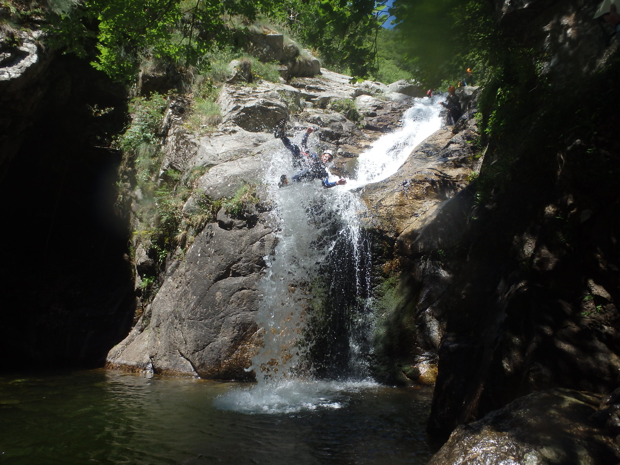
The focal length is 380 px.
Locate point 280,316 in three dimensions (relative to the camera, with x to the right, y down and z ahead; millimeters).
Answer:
(-570, 1601, 7285)

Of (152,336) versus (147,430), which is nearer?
(147,430)

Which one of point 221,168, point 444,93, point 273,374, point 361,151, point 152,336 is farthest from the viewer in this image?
point 444,93

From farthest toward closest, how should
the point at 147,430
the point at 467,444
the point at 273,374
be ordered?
1. the point at 273,374
2. the point at 147,430
3. the point at 467,444

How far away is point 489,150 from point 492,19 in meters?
2.21

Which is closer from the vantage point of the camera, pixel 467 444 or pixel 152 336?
pixel 467 444

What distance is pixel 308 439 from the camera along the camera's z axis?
3.96 m

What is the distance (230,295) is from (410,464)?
4.97 metres

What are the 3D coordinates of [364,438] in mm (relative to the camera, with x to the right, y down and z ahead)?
(556, 2124, 3930)

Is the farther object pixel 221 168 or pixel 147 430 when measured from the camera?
pixel 221 168

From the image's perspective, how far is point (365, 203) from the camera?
8.88 metres

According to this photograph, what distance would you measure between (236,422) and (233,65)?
42.9 ft

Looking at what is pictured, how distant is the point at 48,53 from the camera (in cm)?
863

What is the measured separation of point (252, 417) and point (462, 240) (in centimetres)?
440

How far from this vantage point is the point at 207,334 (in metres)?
7.35

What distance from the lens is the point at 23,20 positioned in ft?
27.1

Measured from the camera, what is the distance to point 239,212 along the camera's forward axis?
28.1 feet

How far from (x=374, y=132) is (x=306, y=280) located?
35.8 feet

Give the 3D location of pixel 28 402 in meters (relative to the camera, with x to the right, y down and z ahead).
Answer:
(-3.75, 2.27, 5.09)

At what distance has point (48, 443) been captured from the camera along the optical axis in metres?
3.63

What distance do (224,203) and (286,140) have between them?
3433 mm

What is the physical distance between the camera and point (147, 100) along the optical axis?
1299 cm

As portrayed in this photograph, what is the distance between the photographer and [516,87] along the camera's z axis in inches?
239
